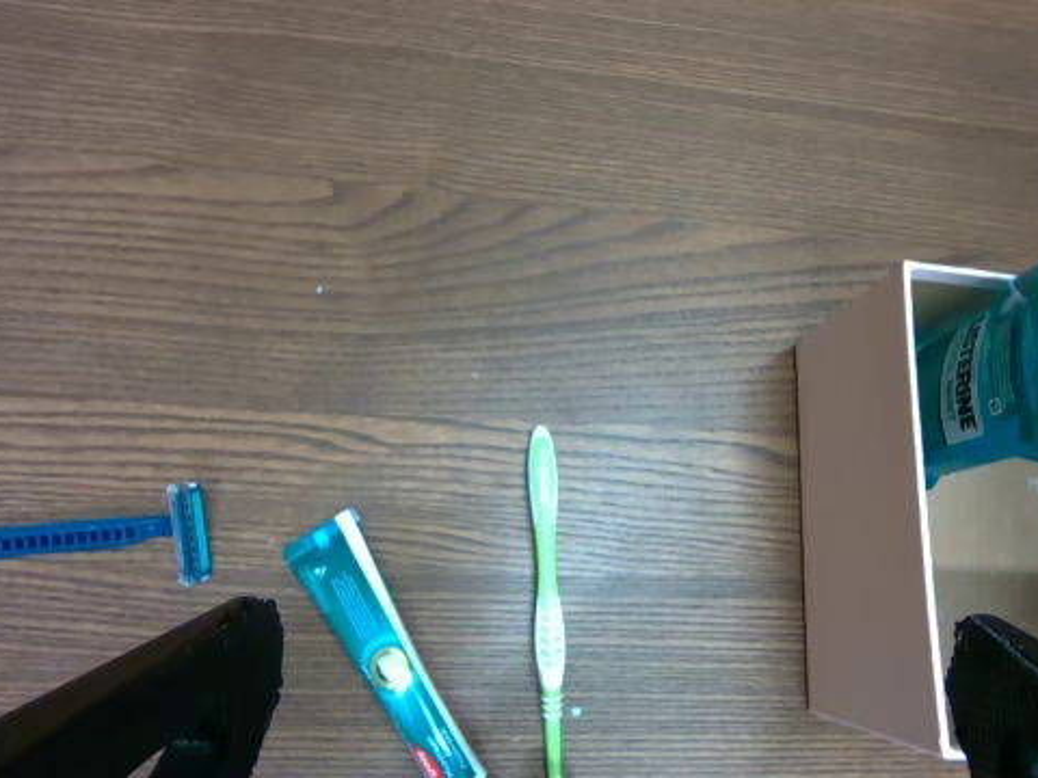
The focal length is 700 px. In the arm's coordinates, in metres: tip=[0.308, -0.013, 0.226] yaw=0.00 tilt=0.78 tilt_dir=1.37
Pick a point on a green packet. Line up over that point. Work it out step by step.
Green packet: at (329, 558)
Spot straight below the gripper: (506, 617)
Error right in the picture ≈ -0.077 m
Error up in the picture ≈ 0.024 m
Picture right, in the arm's axes = (cos(yaw), sin(yaw)) = (cos(0.00), sin(0.00)) = (1.000, 0.000)
Picture up, in the arm's axes = (-sin(yaw), cos(yaw)) = (0.000, 1.000)
Move = error right × picture right + error up × picture up = -0.077 × (1.000, 0.000) + 0.024 × (0.000, 1.000) = (-0.077, 0.024) m
New position = tip + move = (0.308, -0.013) + (-0.077, 0.024) = (0.231, 0.011) m
Length of the move = √((-0.077)² + 0.024²) = 0.081 m
Already lined up (within 0.02 m)? 0.081 ≥ 0.02, so no
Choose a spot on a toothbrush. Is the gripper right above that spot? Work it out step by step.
Toothbrush: at (550, 634)
Spot straight below the gripper: (506, 617)
Error right in the picture ≈ 0.019 m
Error up in the picture ≈ -0.006 m
Picture right, in the arm's axes = (cos(yaw), sin(yaw)) = (cos(0.00), sin(0.00)) = (1.000, 0.000)
Picture up, in the arm's axes = (-sin(yaw), cos(yaw)) = (0.000, 1.000)
Move = error right × picture right + error up × picture up = 0.019 × (1.000, 0.000) + (-0.006) × (0.000, 1.000) = (0.019, -0.006) m
New position = tip + move = (0.308, -0.013) + (0.019, -0.006) = (0.327, -0.019) m
Length of the move = √(0.019² + (-0.006)²) = 0.01992 m
Lined up (within 0.02 m)? 0.01992 < 0.02, so yes
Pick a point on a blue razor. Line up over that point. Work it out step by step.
Blue razor: at (94, 532)
Spot straight below the gripper: (506, 617)
Error right in the picture ≈ -0.174 m
Error up in the picture ≈ 0.033 m
Picture right, in the arm's axes = (cos(yaw), sin(yaw)) = (cos(0.00), sin(0.00)) = (1.000, 0.000)
Picture up, in the arm's axes = (-sin(yaw), cos(yaw)) = (0.000, 1.000)
Move = error right × picture right + error up × picture up = -0.174 × (1.000, 0.000) + 0.033 × (0.000, 1.000) = (-0.174, 0.033) m
New position = tip + move = (0.308, -0.013) + (-0.174, 0.033) = (0.134, 0.020) m
Length of the move = √((-0.174)² + 0.033²) = 0.177 m
Already lined up (within 0.02 m)? 0.177 ≥ 0.02, so no
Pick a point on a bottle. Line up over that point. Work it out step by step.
Bottle: at (1026, 368)
Spot straight below the gripper: (506, 617)
Error right in the picture ≈ 0.176 m
Error up in the picture ≈ 0.089 m
Picture right, in the arm's axes = (cos(yaw), sin(yaw)) = (cos(0.00), sin(0.00)) = (1.000, 0.000)
Picture up, in the arm's axes = (-sin(yaw), cos(yaw)) = (0.000, 1.000)
Move = error right × picture right + error up × picture up = 0.176 × (1.000, 0.000) + 0.089 × (0.000, 1.000) = (0.176, 0.089) m
New position = tip + move = (0.308, -0.013) + (0.176, 0.089) = (0.484, 0.076) m
Length of the move = √(0.176² + 0.089²) = 0.197 m
Already lined up (within 0.02 m)? 0.197 ≥ 0.02, so no
